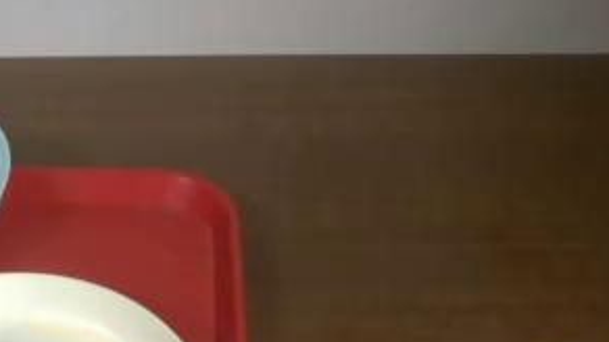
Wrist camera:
1. Which is the more faraway one, the spot at pixel (537, 71) or the spot at pixel (274, 147)?
Options: the spot at pixel (274, 147) | the spot at pixel (537, 71)
the spot at pixel (537, 71)
